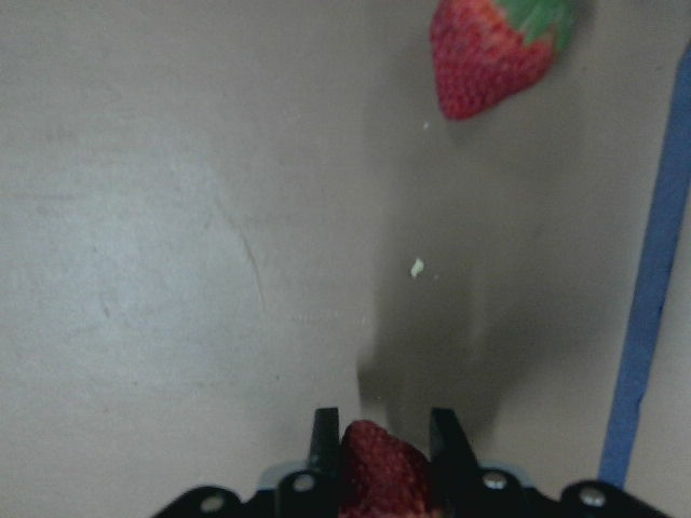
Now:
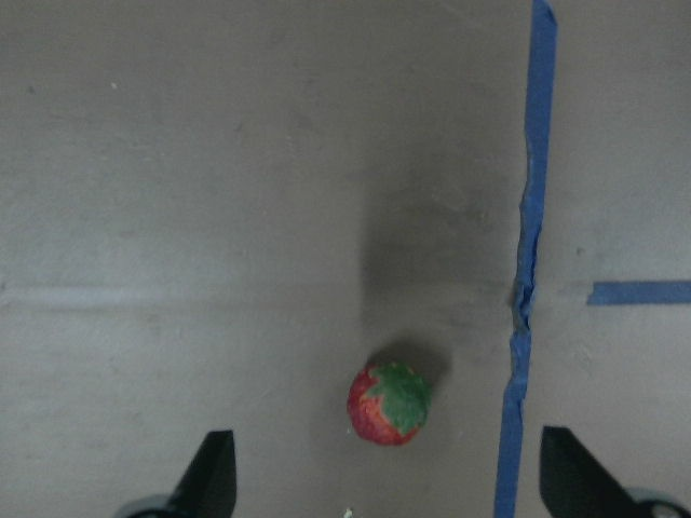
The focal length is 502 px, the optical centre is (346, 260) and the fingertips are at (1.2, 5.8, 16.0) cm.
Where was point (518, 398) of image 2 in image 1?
out of view
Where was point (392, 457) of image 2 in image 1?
[488, 172]
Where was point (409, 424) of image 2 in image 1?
[540, 23]
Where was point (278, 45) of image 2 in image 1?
out of view
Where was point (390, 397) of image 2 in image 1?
out of view
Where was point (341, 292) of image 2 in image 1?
out of view
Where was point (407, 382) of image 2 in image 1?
out of view
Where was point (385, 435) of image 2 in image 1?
[497, 45]
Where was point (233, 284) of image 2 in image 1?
out of view
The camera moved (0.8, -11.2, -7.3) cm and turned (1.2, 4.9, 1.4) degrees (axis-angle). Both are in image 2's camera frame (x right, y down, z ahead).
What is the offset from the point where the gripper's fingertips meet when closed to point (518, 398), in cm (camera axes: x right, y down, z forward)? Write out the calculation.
Same point in image 1: out of view, so can't triangulate
Depth by eye ≈ 21.9 cm
Right of the camera = (x − centre x) × depth / focal length = (518 − 346) × 21.9 / 502 = 7.5 cm
Down from the camera = (y − centre y) × depth / focal length = (398 − 260) × 21.9 / 502 = 6.0 cm
From the fingertips = (right, down, depth) − fingertips = (7.5, 6.0, 21.9) − (1.2, 5.8, 16.0) = (6.3, 0.2, 5.9) cm
Would the fingertips close on that exact spot? no
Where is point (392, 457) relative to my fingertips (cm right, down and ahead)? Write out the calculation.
Same point in image 1: (488, 172)
Lens distortion: small
Without the rotation = (488, 172) rotated by (-1.2, -4.9, -1.4) degrees = (440, 182)
Shift in y = 182 − 457 = -275 px
Pixels from centre = 182 − 260 = -78 px
Depth = (focal length × move down − pixels from centre × move ahead) / shift = (502 × (-11.2) − (-78) × (-7.3)) / (-275) = (-5622.4 − 569.4) / (-275) = -6191.8 / (-275) = 22.5 cm
Right of the camera = (x − centre x) × depth / focal length = (392 − 346) × 22.5 / 502 = 2.1 cm
Down from the camera = (y − centre y) × depth / focal length = (457 − 260) × 22.5 / 502 = 8.8 cm
From the fingertips = (right, down, depth) − fingertips = (2.1, 8.8, 22.5) − (1.2, 5.8, 16.0) = (0.9, 3.0, 6.5) cm
Would the fingertips close on that exact spot? no
